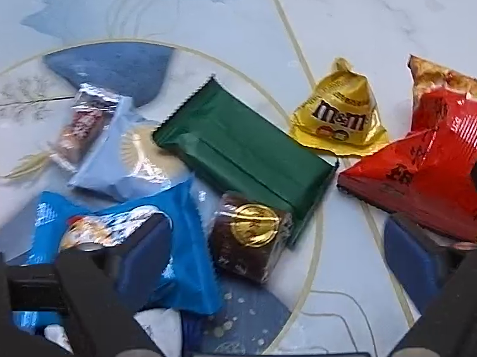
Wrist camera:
The vertical direction in the picture that takes the blue packet @ (188, 244) to the red chip bag @ (441, 162) is up.
The green packet @ (245, 159), as compared with the red chip bag @ (441, 162), is found further to the left in the image.
The side of the image the red chip bag @ (441, 162) must move toward to reach the blue packet @ (188, 244) is the left.
